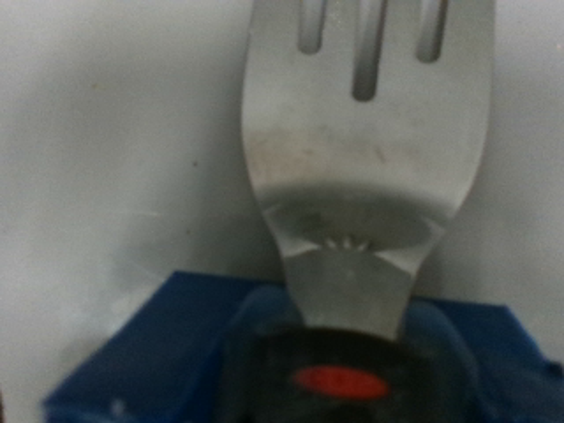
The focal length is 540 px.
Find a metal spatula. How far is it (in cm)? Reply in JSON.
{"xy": [362, 180], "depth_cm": 8.9}
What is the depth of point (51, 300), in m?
0.094
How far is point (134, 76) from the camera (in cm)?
10.0
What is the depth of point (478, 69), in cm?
9.2
